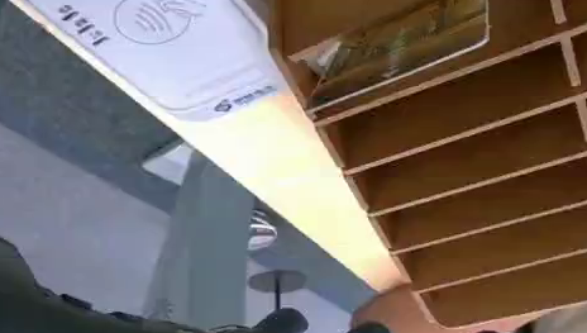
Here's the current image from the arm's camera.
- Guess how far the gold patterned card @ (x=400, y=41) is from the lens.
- It's 17.5 cm away.
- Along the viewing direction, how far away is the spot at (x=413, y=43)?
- About 16.7 cm from the camera.
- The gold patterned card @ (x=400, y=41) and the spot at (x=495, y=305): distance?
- They're about 16.2 cm apart.
